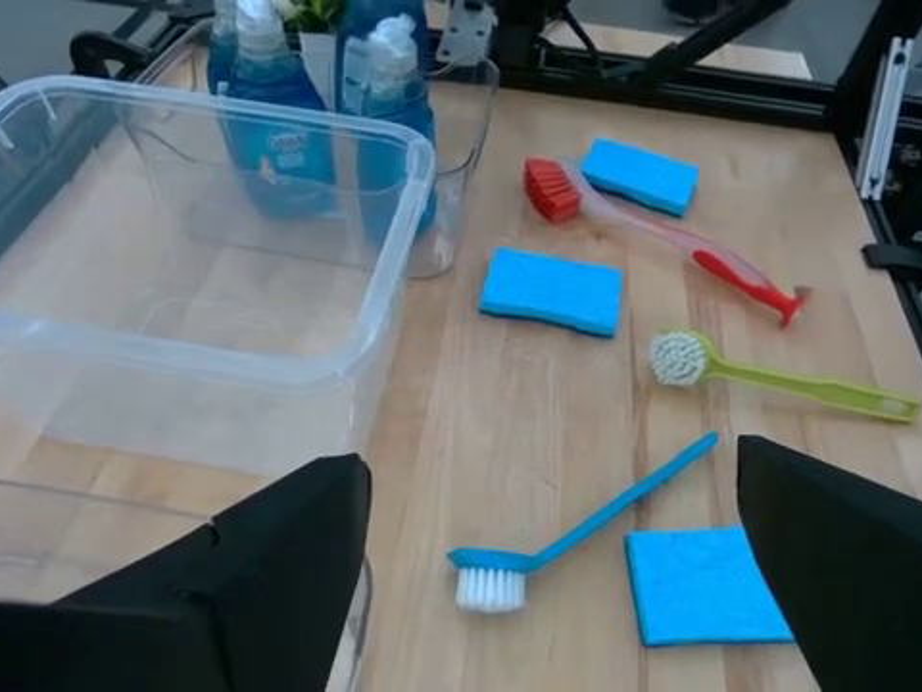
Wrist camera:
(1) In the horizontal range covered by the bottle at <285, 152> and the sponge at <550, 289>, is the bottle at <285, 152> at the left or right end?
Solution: left
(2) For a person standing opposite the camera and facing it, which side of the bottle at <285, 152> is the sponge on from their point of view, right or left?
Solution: left
